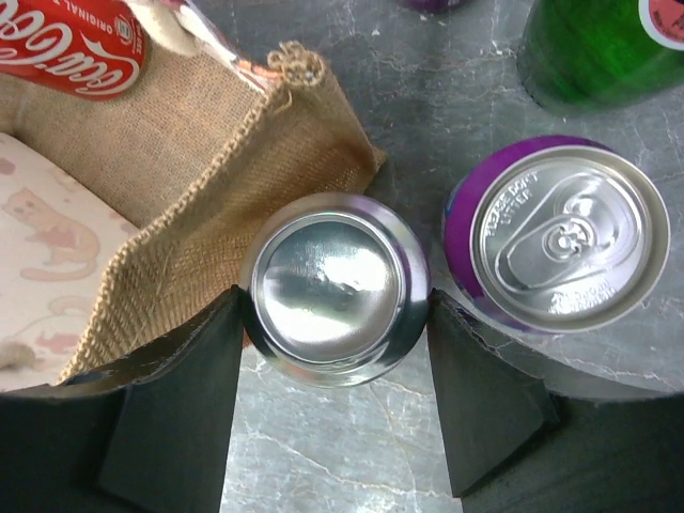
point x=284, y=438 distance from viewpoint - 26.9 cm
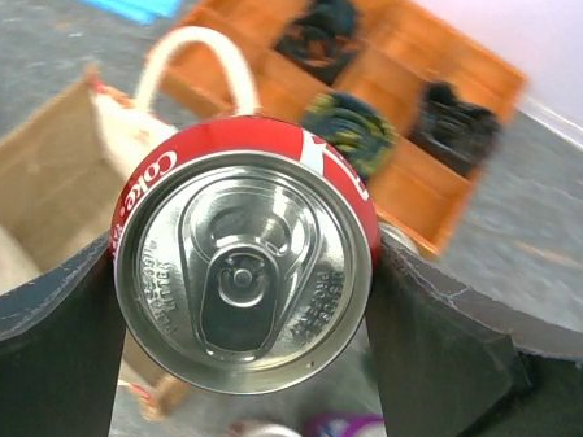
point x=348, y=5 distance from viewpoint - 53.1 cm
